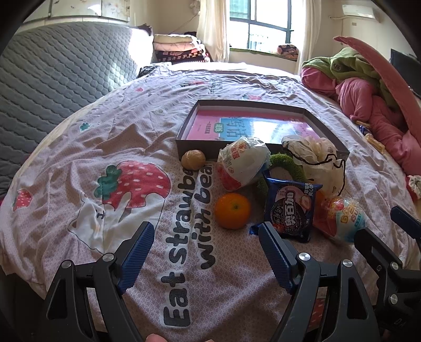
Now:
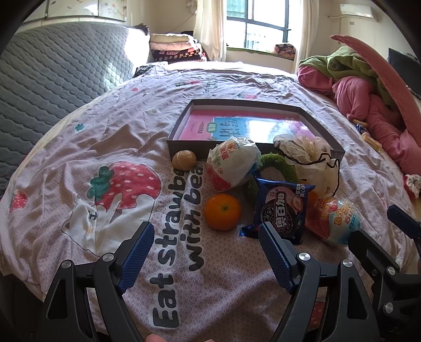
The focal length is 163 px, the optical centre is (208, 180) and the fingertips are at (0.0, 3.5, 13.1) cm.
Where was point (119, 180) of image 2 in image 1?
[127, 179]
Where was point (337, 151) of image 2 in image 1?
[342, 152]
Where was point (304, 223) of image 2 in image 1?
[311, 221]
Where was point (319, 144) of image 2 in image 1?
[325, 145]
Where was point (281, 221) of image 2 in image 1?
[290, 220]
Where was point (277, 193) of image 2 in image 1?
[286, 192]
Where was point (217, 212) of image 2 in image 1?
[227, 211]
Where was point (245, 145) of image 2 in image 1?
[255, 145]
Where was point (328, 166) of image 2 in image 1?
[334, 166]
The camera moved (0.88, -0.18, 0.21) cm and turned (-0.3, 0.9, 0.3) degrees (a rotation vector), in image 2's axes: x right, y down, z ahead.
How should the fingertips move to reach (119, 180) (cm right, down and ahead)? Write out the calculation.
Same point in image 1: (127, 179)
Lens distortion: too large to triangulate
Depth ≈ 20.1 cm
Right of the camera ≈ -12.3 cm
Down from the camera ≈ 0.0 cm
From the fingertips = (right, down, depth) − fingertips = (-12.3, 0.0, 20.1) − (0.0, 3.5, 13.1) = (-12.3, -3.5, 7.0) cm
If I closed now, would that point be between the fingertips? no
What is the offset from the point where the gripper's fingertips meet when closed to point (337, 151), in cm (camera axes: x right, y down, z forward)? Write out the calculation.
Same point in image 1: (342, 152)
Lens distortion: too large to triangulate
Depth ≈ 20.5 cm
Right of the camera ≈ 21.6 cm
Down from the camera ≈ -4.8 cm
From the fingertips = (right, down, depth) − fingertips = (21.6, -4.8, 20.5) − (0.0, 3.5, 13.1) = (21.6, -8.3, 7.4) cm
If I closed now, would that point be between the fingertips? no
